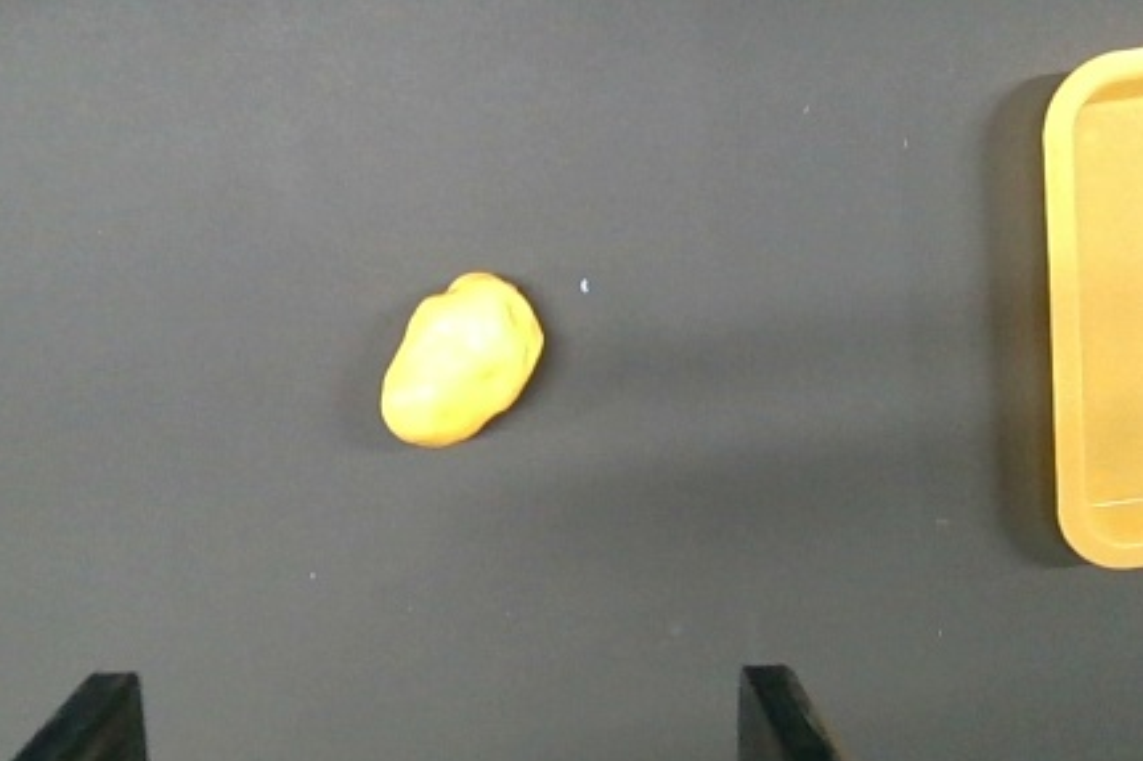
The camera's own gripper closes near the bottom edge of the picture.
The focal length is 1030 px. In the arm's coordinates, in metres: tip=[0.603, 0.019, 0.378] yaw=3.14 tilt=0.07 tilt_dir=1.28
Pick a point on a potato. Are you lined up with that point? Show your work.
Potato: pixel (457, 364)
Where the gripper would land: (503, 365)
Gap right in the image ≈ -0.022 m
Gap up in the image ≈ 0.001 m
Image right, in the arm's axes = (cos(yaw), sin(yaw)) = (cos(3.14), sin(3.14)) = (-1.000, 0.002)
Image up, in the arm's axes = (-sin(yaw), cos(yaw)) = (-0.002, -1.000)
Move = gap right × image right + gap up × image up = -0.022 × (-1.000, 0.002) + 0.001 × (-0.002, -1.000) = (0.022, -0.001) m
Goal = tip + move = (0.603, 0.019) + (0.022, -0.001) = (0.625, 0.018) m
Length of the move = √(0.022² + (-0.001)²) = 0.022 m
Lined up (within 0.02 m)? 0.022 ≥ 0.02, so no
